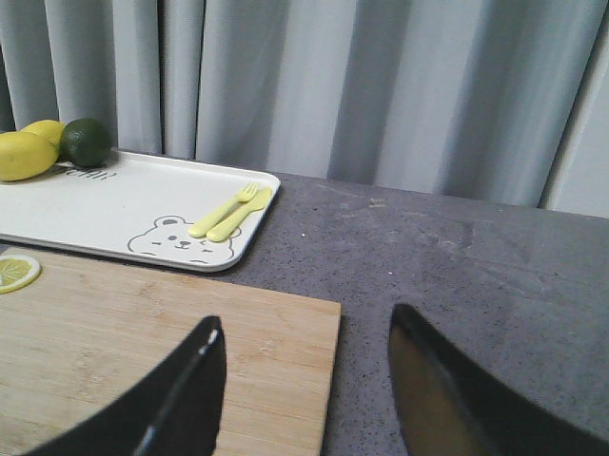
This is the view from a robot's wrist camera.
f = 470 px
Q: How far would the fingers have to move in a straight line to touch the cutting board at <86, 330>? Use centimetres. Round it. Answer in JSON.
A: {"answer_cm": 31}
